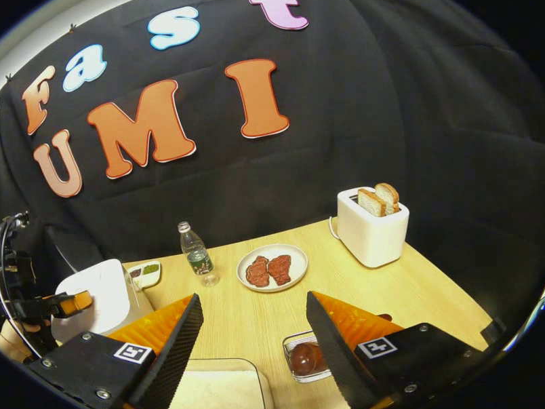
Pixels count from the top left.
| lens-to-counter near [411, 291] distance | 15 in |
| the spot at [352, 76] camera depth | 24 in |
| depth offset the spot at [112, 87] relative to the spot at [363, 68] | -4 in |
